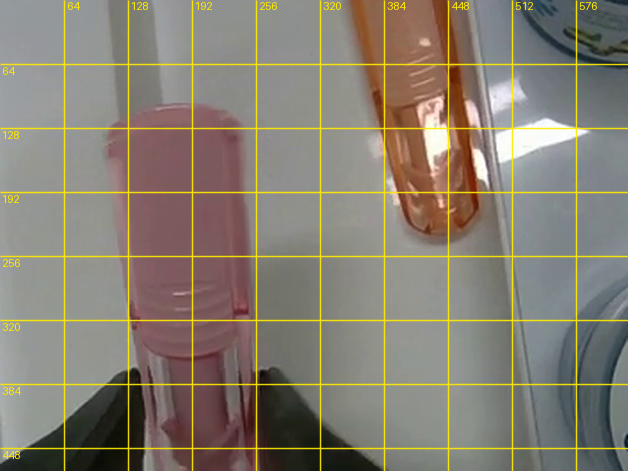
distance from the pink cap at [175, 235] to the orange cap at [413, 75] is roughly 9.6 cm
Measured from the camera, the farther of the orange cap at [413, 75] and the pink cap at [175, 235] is the orange cap.
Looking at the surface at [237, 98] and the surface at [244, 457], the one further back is the surface at [237, 98].
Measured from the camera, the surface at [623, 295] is 14.9 cm away.
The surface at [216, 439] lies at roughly 14.2 cm from the camera.
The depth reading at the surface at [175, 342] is 14.1 cm.
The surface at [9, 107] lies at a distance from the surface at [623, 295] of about 21.4 cm.
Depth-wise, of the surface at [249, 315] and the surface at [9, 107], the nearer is the surface at [249, 315].
